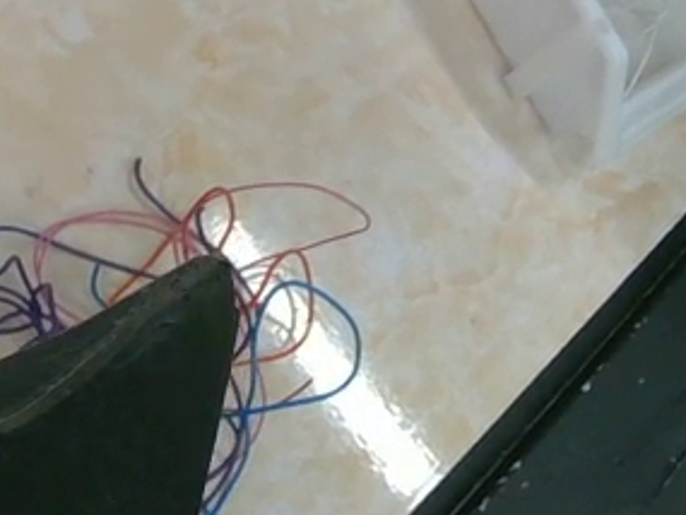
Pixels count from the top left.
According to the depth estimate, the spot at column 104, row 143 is 38.9 cm from the camera.
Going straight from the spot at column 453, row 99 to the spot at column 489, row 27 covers 4.8 cm.
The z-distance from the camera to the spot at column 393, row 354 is 41.6 cm.
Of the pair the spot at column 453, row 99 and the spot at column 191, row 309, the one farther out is the spot at column 453, row 99.
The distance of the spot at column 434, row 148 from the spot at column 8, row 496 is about 37.5 cm.
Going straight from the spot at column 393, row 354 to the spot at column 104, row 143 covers 14.9 cm.
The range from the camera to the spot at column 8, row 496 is 8.5 cm.
